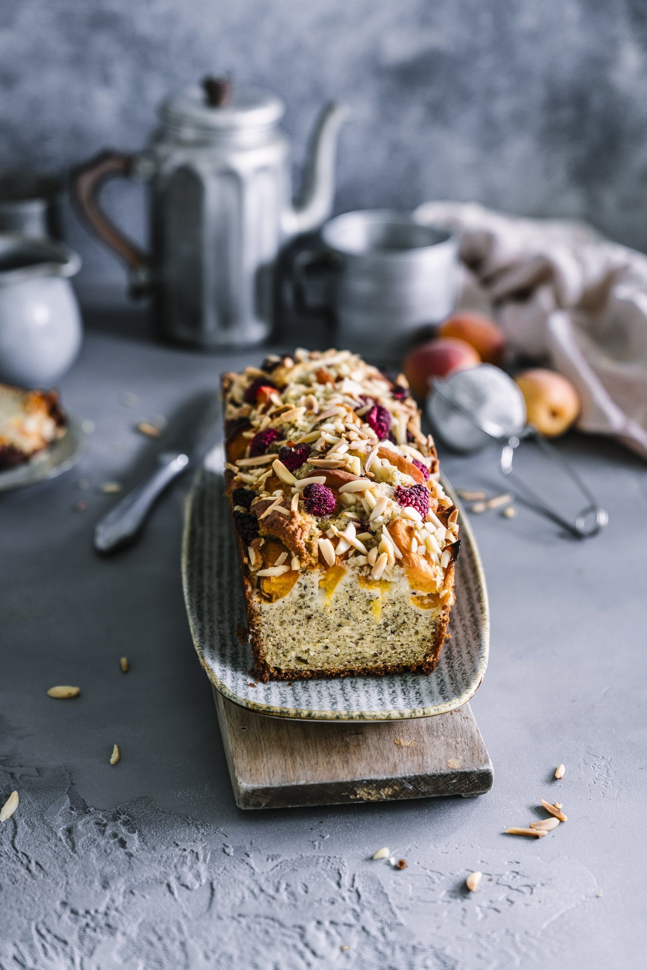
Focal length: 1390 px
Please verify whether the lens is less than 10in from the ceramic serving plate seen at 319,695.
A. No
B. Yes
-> A
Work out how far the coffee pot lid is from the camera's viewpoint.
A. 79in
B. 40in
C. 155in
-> B
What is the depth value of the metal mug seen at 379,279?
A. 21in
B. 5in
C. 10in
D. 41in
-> D
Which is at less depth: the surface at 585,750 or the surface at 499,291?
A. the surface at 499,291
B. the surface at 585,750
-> B
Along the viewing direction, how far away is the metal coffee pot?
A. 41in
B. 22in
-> A
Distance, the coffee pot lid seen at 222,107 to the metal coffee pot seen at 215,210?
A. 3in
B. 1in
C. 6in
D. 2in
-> A
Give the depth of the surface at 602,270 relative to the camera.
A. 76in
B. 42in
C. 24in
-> B
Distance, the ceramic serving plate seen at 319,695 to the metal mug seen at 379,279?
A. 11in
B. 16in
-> B
